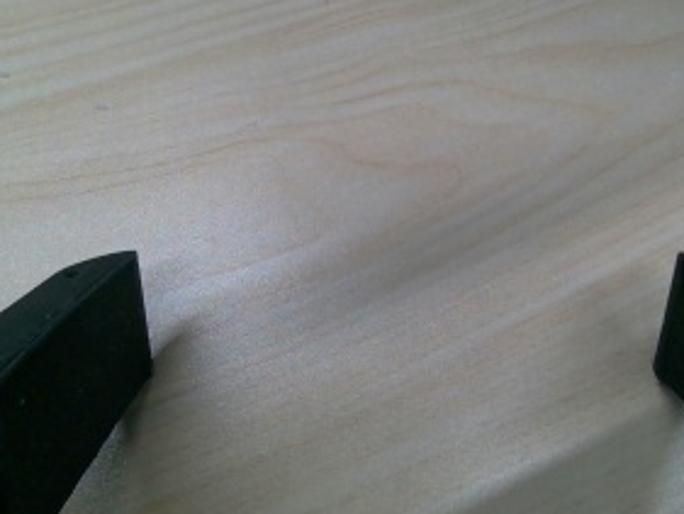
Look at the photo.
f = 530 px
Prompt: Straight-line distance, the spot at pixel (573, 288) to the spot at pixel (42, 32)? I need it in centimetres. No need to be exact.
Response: 18 centimetres

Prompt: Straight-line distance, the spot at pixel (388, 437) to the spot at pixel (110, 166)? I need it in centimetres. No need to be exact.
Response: 10 centimetres

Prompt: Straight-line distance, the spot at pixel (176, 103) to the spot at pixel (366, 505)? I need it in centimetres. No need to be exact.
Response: 12 centimetres

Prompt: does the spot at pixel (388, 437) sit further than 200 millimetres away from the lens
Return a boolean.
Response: false

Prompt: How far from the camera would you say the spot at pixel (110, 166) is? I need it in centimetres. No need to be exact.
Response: 15 centimetres

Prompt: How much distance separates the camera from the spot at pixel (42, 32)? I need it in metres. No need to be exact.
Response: 0.17 metres

